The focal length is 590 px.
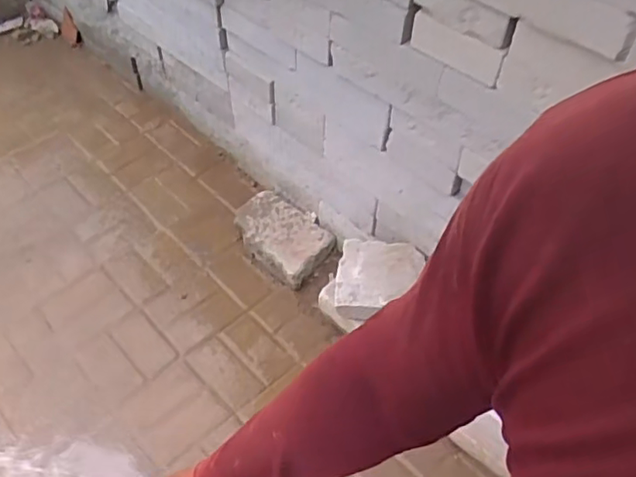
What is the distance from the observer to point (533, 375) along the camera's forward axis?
0.862 feet

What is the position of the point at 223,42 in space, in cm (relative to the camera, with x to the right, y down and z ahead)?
(-29.5, -61.1, 182.9)

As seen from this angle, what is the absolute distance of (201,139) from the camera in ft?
7.237

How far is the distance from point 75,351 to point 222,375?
1.358ft

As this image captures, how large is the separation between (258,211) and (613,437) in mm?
1629

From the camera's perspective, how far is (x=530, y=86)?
3.682 ft

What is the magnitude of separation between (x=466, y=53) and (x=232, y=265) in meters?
0.953

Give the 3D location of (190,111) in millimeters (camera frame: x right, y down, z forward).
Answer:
(-495, -490, 2265)

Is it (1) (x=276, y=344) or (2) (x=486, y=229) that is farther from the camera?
(1) (x=276, y=344)

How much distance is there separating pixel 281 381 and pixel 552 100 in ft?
3.017

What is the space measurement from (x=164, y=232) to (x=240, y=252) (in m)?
0.262

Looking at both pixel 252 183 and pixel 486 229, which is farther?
pixel 252 183

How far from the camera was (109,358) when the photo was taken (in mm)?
1540

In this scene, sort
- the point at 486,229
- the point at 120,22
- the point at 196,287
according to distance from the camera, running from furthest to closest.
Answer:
the point at 120,22 → the point at 196,287 → the point at 486,229

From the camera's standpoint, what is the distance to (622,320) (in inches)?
8.91

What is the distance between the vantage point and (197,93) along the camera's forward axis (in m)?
2.181

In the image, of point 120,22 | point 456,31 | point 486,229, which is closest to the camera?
point 486,229

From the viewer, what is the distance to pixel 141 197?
6.336 feet

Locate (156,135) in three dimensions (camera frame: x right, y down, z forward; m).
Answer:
(-0.595, -0.380, 2.145)

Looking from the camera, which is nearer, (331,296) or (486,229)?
(486,229)

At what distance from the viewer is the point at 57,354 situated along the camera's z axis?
1.567 m

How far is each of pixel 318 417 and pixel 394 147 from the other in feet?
3.366

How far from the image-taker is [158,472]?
135.3cm
